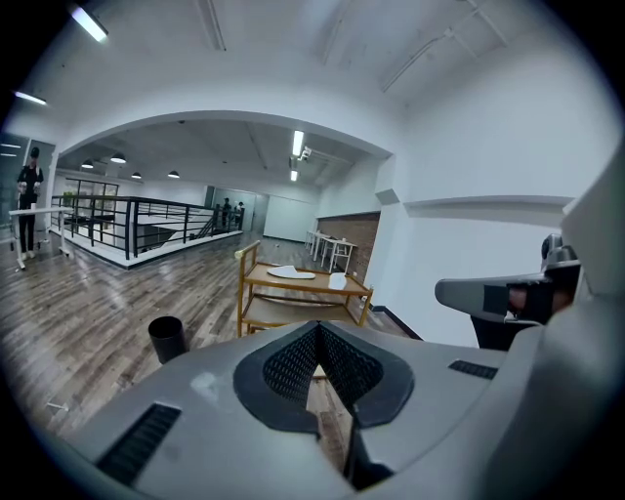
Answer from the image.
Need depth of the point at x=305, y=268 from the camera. 11.0 feet.
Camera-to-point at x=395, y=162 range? 5.2 feet.
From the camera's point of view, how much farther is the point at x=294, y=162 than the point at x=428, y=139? 9.4 feet.
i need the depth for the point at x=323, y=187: 19.3 feet.
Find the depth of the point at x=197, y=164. 14.6 feet.
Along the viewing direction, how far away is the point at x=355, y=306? 6.4 feet.
